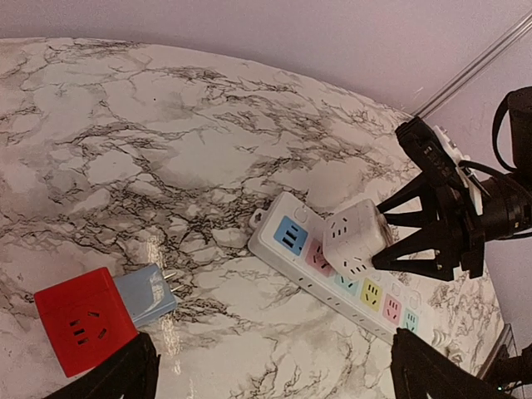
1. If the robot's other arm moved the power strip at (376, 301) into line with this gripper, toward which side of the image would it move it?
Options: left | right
left
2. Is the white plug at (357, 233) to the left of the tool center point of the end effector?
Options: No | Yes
No
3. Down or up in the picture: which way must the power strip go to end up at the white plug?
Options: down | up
up
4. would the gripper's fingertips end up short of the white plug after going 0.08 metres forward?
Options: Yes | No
Yes
